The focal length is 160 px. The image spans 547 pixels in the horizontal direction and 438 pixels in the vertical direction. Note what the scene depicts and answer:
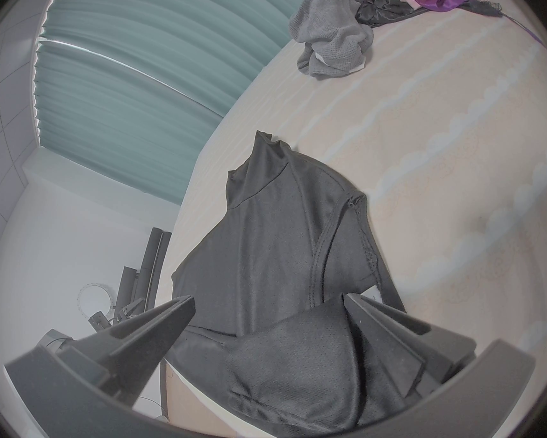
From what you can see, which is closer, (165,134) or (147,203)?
(165,134)

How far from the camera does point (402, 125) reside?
116 millimetres

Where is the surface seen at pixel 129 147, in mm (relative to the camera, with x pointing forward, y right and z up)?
(1484, -1756, 866)

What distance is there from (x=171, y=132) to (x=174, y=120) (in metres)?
0.153

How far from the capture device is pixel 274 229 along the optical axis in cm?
20.1

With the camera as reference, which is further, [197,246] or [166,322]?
[197,246]

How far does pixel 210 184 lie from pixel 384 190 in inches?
22.61

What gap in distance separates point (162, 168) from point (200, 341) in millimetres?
2240

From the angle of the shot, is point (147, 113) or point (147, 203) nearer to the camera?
point (147, 113)

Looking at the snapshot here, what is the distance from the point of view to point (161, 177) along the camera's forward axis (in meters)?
1.953

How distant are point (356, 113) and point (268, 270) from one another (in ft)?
0.698

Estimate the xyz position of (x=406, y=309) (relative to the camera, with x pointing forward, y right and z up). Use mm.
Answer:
(81, 86, -58)

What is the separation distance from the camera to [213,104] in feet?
4.138

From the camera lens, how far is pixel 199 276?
1.131 ft

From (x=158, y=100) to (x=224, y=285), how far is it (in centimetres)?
181.6

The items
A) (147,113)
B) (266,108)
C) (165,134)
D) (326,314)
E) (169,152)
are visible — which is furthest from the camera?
(169,152)

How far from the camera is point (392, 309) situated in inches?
2.50

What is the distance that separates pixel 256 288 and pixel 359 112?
0.241m

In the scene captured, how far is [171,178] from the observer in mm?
2006

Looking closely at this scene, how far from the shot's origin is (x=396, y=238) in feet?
0.337

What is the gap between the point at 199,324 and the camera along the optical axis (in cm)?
27.4

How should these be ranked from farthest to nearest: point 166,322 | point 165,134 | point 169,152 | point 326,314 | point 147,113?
point 169,152 > point 165,134 > point 147,113 > point 326,314 > point 166,322

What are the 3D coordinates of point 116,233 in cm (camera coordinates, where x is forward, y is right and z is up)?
(162.1, -204.7, -20.0)
